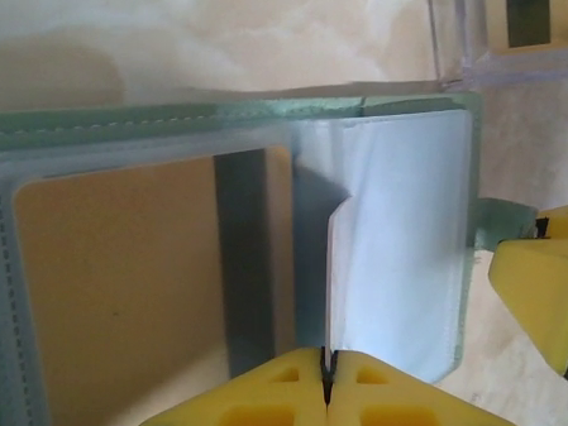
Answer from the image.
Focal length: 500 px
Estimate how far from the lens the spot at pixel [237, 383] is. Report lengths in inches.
3.1
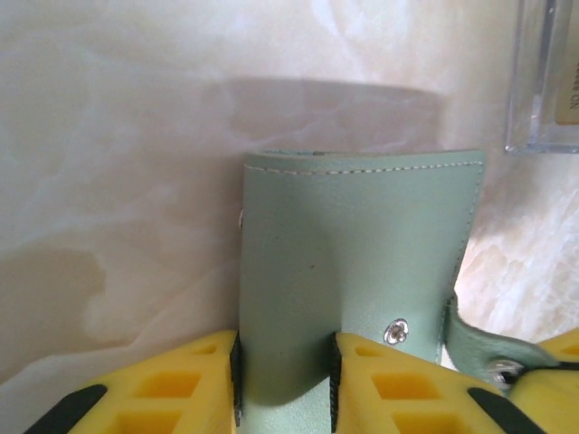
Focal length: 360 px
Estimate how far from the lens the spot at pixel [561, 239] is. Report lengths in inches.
8.7
